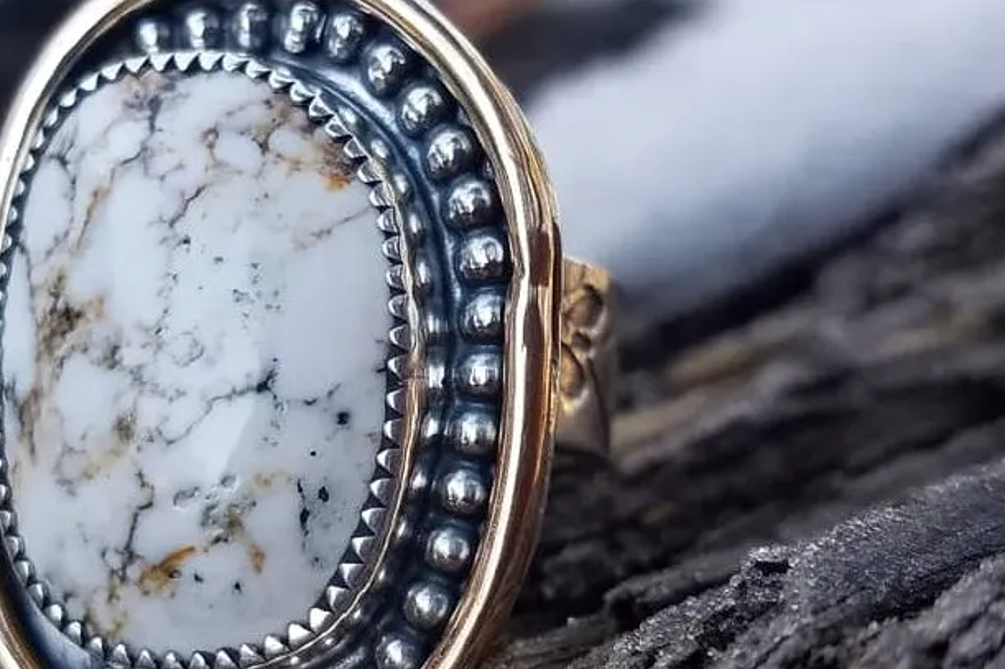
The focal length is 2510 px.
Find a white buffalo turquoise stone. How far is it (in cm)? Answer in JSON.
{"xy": [189, 359], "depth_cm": 9.0}
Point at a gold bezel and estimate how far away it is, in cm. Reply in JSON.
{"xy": [518, 380], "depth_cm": 8.8}
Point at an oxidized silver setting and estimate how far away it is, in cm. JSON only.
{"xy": [431, 388], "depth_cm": 9.0}
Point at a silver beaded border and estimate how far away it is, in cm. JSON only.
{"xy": [446, 375], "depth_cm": 9.0}
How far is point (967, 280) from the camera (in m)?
0.116
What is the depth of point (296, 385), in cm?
8.9
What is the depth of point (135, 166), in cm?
9.3
